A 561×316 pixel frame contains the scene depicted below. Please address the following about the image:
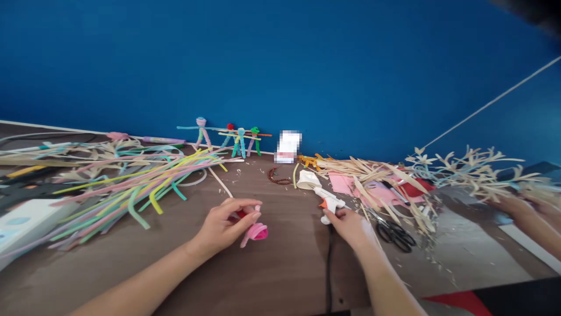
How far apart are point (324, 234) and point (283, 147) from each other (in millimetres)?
360

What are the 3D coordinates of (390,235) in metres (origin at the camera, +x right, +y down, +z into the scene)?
(0.270, 0.275, 0.371)

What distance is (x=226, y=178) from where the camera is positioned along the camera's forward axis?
0.407 m

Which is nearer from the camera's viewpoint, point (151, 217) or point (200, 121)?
point (151, 217)

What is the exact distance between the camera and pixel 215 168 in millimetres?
431

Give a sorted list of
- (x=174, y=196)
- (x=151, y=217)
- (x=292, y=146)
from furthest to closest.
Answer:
(x=292, y=146), (x=174, y=196), (x=151, y=217)

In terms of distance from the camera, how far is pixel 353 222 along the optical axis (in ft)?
1.026

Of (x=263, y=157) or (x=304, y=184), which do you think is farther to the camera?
(x=263, y=157)

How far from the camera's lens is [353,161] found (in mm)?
597

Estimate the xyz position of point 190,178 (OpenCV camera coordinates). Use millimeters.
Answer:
(-257, 78, 377)

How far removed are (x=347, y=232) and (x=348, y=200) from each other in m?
0.166

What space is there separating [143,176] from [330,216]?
0.450 metres

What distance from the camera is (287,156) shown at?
0.528 m

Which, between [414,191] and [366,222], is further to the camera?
[414,191]

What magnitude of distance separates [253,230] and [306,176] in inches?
10.67

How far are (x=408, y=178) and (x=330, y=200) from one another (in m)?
0.361

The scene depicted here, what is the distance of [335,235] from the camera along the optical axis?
331 mm

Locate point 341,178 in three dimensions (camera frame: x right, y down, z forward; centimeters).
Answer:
(20.1, 11.1, 53.1)

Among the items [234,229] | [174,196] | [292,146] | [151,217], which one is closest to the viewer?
[234,229]

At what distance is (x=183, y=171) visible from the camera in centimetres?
35.5

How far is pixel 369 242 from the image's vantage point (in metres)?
0.282

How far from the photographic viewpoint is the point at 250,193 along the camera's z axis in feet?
1.263

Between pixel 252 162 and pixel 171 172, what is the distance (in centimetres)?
21.9
